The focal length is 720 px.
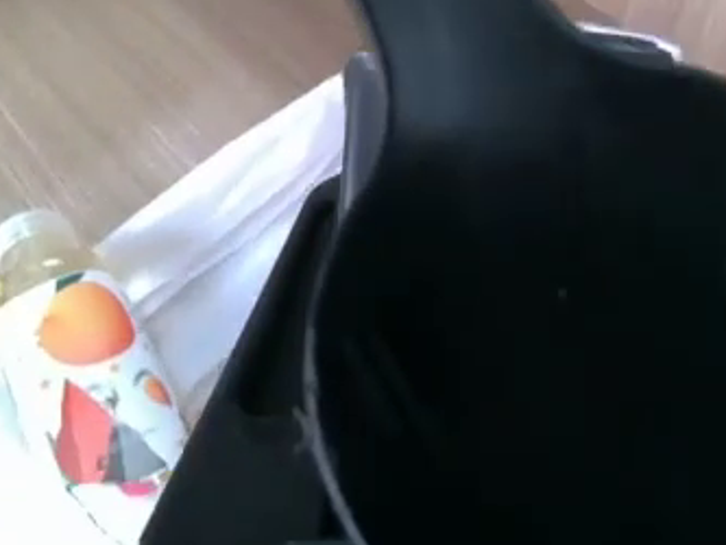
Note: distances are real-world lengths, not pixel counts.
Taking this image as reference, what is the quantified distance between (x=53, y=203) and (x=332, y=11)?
22.7 cm

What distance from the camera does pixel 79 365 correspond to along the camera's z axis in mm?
318

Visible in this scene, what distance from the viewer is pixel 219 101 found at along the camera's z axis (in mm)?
464

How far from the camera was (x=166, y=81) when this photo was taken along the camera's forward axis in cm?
47.3

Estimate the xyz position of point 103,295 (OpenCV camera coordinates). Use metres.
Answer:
(-0.121, 0.010, 0.342)

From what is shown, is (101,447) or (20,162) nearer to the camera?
(101,447)

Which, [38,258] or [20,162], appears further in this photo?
[20,162]

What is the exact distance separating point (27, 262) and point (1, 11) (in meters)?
0.26

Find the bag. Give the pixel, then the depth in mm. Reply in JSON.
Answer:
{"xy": [219, 262], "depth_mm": 381}

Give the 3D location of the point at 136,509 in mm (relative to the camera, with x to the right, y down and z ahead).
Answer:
(-89, 93, 292)

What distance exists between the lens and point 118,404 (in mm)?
312

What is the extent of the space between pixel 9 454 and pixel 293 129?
188 mm

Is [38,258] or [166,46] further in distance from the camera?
[166,46]

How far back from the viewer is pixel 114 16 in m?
0.51

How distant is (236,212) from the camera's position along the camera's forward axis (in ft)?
1.23

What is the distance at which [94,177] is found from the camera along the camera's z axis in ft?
1.44

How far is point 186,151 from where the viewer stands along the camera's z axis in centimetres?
44.6

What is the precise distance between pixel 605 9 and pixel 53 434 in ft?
1.33
